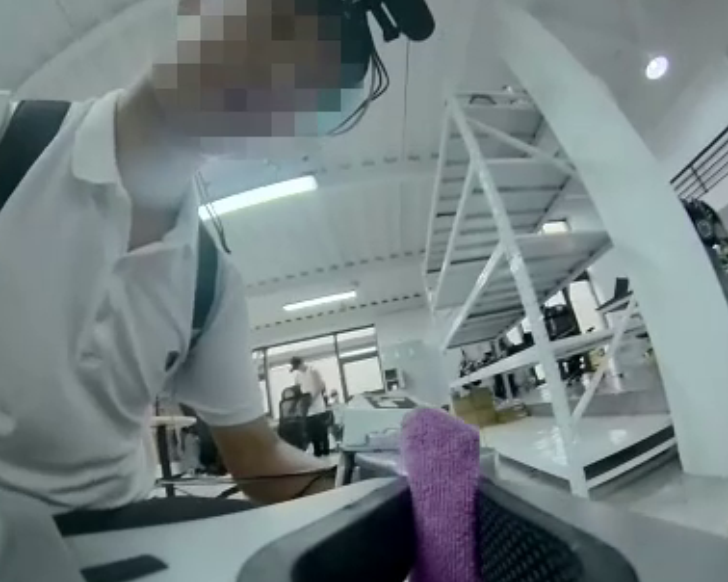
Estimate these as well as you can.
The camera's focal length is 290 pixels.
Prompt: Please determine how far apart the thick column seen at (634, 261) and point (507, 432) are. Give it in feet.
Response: 4.7 feet

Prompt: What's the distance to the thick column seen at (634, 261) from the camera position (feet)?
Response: 2.5 feet

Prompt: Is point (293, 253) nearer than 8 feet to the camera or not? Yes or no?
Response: no

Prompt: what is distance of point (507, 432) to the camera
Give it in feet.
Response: 5.4 feet

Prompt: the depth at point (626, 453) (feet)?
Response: 2.1 feet

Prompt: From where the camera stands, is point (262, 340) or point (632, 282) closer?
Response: point (632, 282)

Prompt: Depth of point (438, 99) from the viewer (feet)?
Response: 7.4 feet

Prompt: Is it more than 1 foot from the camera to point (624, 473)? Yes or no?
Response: yes

